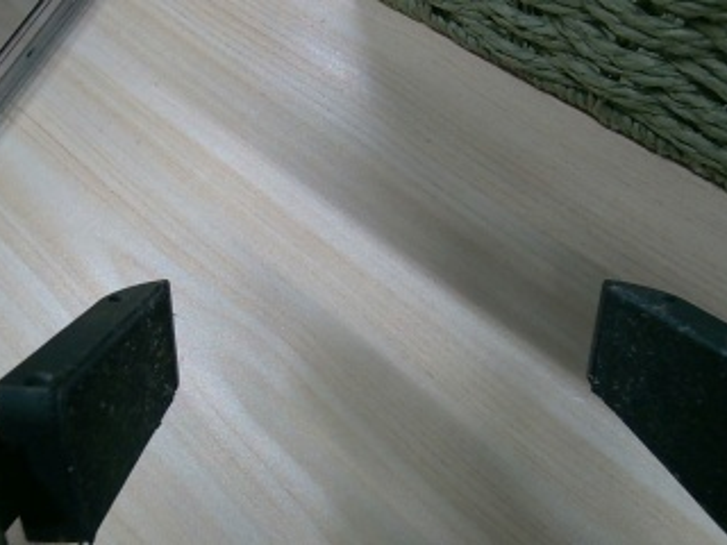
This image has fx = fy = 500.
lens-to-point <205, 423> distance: 13.1 centimetres
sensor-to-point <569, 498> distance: 11.6 centimetres
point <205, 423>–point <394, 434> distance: 5.1 centimetres
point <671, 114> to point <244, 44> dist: 12.3 centimetres
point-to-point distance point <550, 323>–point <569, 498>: 4.1 centimetres
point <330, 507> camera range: 12.3 centimetres
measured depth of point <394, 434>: 12.5 centimetres
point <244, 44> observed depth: 15.8 centimetres
